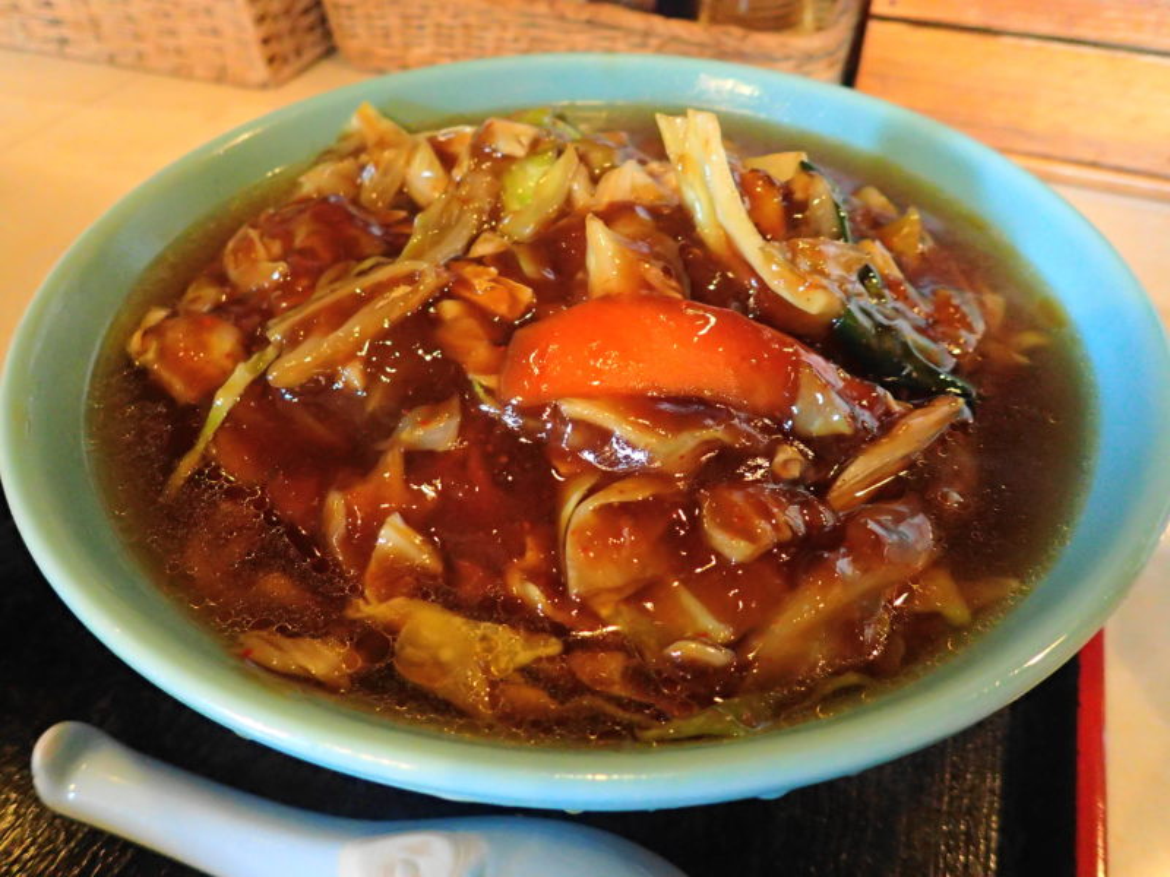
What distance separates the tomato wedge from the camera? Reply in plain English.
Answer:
It's about 229 millimeters away.
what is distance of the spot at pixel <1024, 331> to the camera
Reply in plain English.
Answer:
The spot at pixel <1024, 331> sits about 282 millimeters away.
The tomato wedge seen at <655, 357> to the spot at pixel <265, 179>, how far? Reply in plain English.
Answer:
They're about 149 millimeters apart.
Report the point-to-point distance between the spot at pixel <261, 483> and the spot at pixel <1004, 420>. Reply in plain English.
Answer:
Somewhere around 160 millimeters.
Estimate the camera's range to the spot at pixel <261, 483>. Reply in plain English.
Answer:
It's roughly 251 millimeters from the lens.
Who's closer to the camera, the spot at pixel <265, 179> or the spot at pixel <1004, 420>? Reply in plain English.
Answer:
It looks like the spot at pixel <1004, 420> is nearer.
